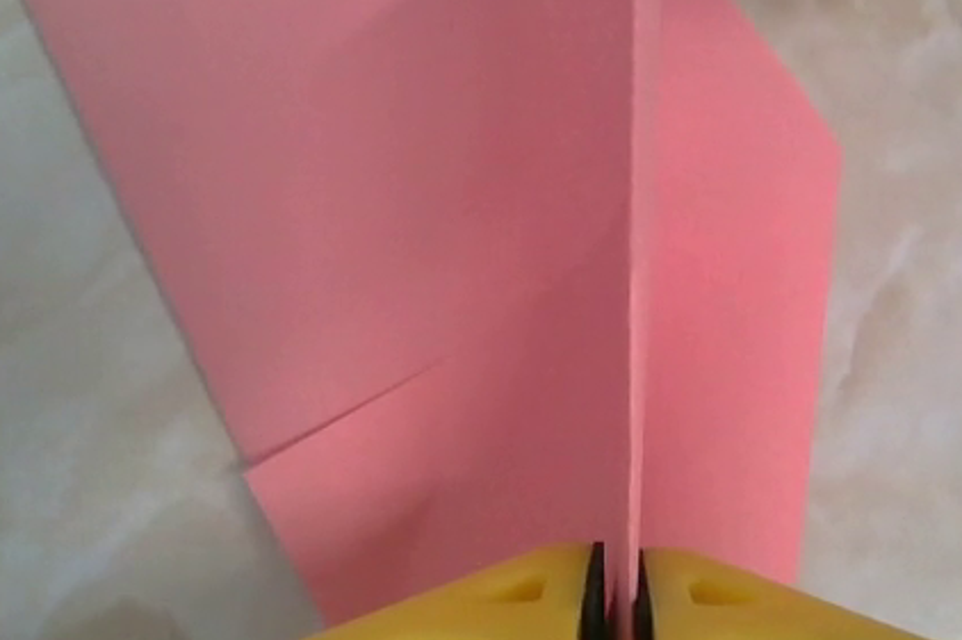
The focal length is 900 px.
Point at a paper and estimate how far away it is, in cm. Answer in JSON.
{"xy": [493, 290], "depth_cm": 12.5}
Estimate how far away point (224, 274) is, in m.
0.121
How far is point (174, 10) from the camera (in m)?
0.135
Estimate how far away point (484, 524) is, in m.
0.113
